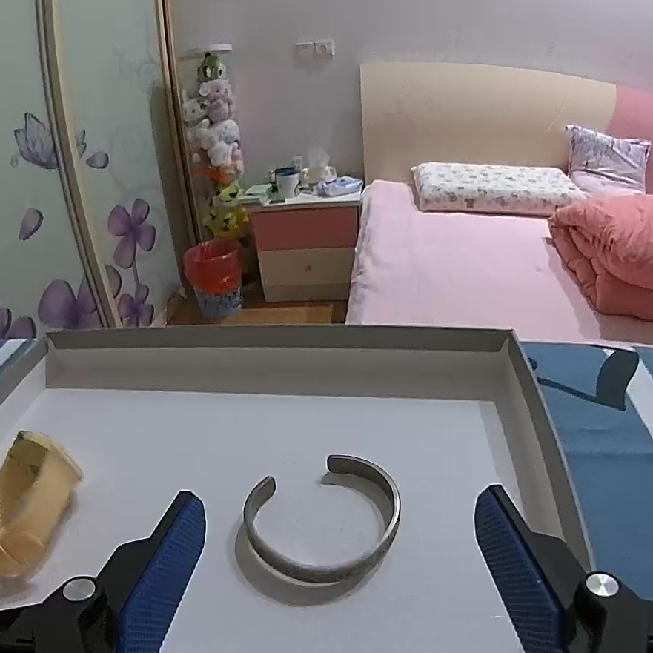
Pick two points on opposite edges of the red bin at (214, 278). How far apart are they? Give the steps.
Real span ≈ 23.3 cm
Edge pixels: (188, 279), (242, 279)
Apparent span = 242 − 188 = 54 px
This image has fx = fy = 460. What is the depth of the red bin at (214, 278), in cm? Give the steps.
Distance = focal length × real span ÷ apparent span = 460 × 23.3 ÷ 54 = 198.5 cm
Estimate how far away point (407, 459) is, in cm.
22.3
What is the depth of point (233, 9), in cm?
154.6
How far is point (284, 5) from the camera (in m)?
1.533
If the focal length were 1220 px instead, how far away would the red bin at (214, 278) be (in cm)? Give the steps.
Distance = focal length × real span ÷ apparent span = 1220 × 23.3 ÷ 54 = 526.4 cm
